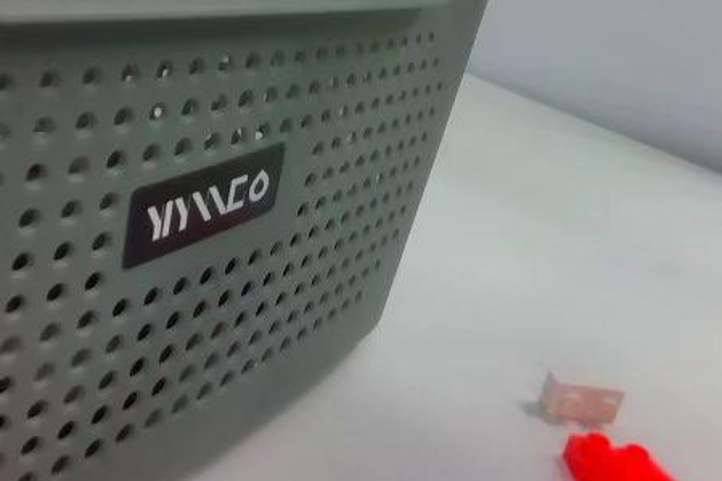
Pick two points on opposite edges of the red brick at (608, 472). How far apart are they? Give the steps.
Real size ~ 3.5 cm
Opposite edges: (568, 472), (666, 472)
Size in pixels = 666 - 568 = 98 px
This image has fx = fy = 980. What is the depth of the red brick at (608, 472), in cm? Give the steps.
Distance from the camera = focal length * real size / size in pixels = 980 * 3.5 / 98 = 35.0 cm
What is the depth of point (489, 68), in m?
0.919
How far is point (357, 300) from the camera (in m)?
0.370
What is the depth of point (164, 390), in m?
0.269
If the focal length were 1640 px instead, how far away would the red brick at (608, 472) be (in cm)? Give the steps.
Distance from the camera = focal length * real size / size in pixels = 1640 * 3.5 / 98 = 58.6 cm
